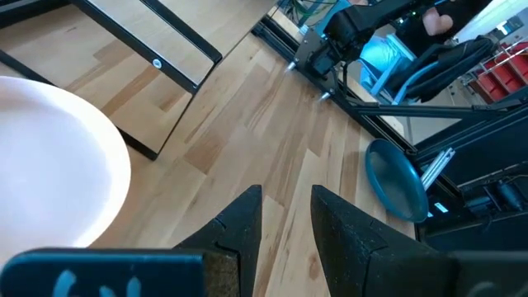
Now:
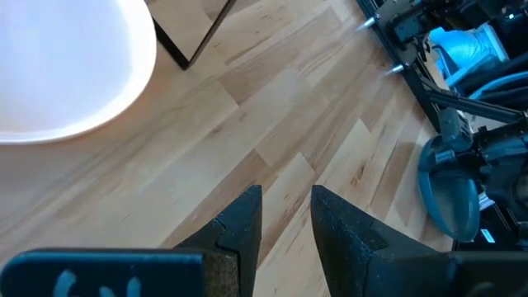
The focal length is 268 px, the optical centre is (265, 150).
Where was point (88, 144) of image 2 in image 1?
hidden
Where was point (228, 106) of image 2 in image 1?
[197, 178]
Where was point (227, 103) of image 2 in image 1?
[196, 176]
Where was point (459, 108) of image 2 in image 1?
[382, 113]
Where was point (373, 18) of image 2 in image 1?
[293, 62]
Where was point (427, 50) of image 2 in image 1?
[345, 72]
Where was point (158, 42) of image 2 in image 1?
[127, 147]
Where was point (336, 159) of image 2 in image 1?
[298, 190]
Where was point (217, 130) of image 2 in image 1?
[194, 202]
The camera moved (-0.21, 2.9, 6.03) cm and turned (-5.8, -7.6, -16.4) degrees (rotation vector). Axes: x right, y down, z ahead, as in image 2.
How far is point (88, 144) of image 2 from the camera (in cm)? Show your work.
Same point in image 1: hidden, so can't triangulate
Depth ≈ 20.7 cm
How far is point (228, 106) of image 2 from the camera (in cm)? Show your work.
Same point in image 1: (197, 178)
Lens distortion: small
With the camera's turn undone = (197, 178) rotated by (5.8, 7.6, 16.4) degrees = (232, 136)
Shift in y = 136 - 106 = 30 px
Pixels from centre = 136 - 150 = -14 px
Depth = (focal length × move down - pixels from centre × move ahead) / shift = (268 × 2.9 - (-14) × 6.03) / 30 = (777.2 - (-84.42)) / 30 = 861.62 / 30 = 28.7 cm
